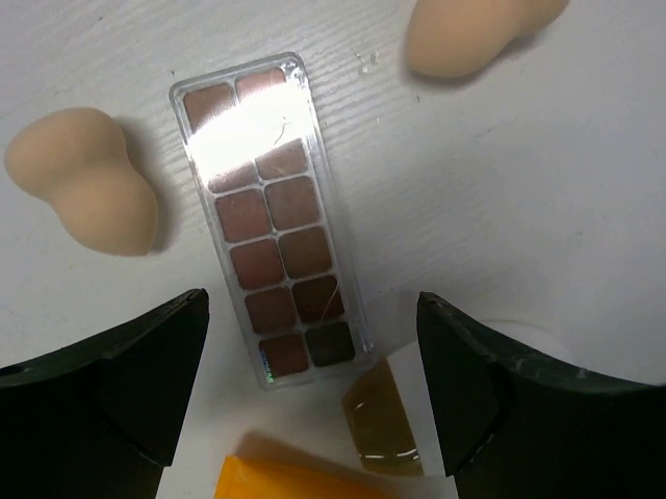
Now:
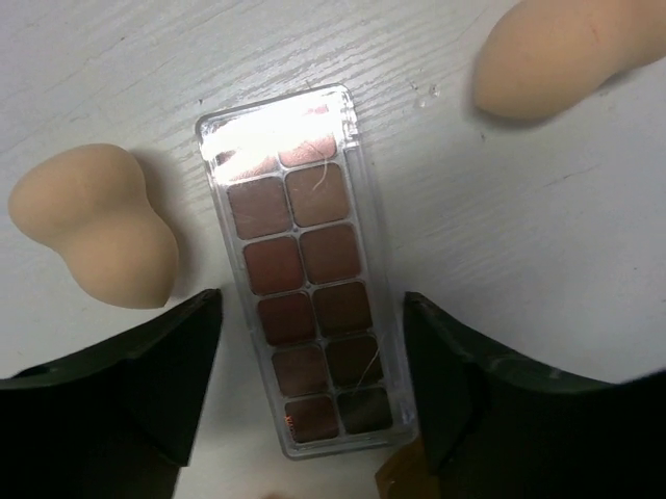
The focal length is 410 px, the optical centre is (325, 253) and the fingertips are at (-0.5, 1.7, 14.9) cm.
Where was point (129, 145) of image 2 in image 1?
[110, 112]
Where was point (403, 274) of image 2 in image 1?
[356, 220]
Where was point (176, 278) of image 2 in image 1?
[155, 228]
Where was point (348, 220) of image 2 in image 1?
[306, 173]
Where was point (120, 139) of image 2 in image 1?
[102, 106]
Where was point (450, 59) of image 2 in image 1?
[386, 31]
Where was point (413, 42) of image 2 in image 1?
[355, 17]
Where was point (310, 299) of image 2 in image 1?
[276, 245]
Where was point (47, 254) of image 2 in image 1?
[39, 205]
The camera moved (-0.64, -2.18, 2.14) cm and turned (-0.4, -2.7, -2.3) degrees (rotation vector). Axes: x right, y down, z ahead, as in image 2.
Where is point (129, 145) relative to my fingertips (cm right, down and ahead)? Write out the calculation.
Same point in image 1: (110, 112)
Lens distortion: small
Without the rotation = (110, 112) rotated by (0.4, 2.7, 2.3) degrees = (139, 104)
Disparity in y = 104 - 145 = -41 px
Pixels from centre = 104 - 253 = -149 px
Depth = (focal length × move down - pixels from centre × move ahead) / disparity = (410 × (-2.18) - (-149) × 2.14) / (-41) = (-893.8 - (-318.86)) / (-41) = -574.94 / (-41) = 14.0 cm
Right of the camera = (x - centre x) × depth / focal length = (129 - 325) × 14.0 / 410 = -6.7 cm
Down from the camera = (y - centre y) × depth / focal length = (145 - 253) × 14.0 / 410 = -3.7 cm
Offset = (right, down, depth) - fingertips = (-6.7, -3.7, 14.0) - (-0.5, 1.7, 14.9) = (-6.2, -5.4, -0.9) cm
Would closing now pinch that exact spot? no
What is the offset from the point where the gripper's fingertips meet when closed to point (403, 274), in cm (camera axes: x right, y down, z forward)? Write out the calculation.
Same point in image 1: (356, 220)
Lens distortion: small
Without the rotation = (356, 220) rotated by (0.4, 2.7, 2.3) degrees = (377, 219)
Disparity in y = 219 - 274 = -55 px
Pixels from centre = 219 - 253 = -34 px
Depth = (focal length × move down - pixels from centre × move ahead) / disparity = (410 × (-2.18) - (-34) × 2.14) / (-55) = (-893.8 - (-72.76)) / (-55) = -821.04 / (-55) = 14.9 cm
Right of the camera = (x - centre x) × depth / focal length = (403 - 325) × 14.9 / 410 = 2.8 cm
Down from the camera = (y - centre y) × depth / focal length = (274 - 253) × 14.9 / 410 = 0.8 cm
Offset = (right, down, depth) - fingertips = (2.8, 0.8, 14.9) - (-0.5, 1.7, 14.9) = (3.3, -0.9, 0.0) cm
Would closing now pinch that exact spot? maybe
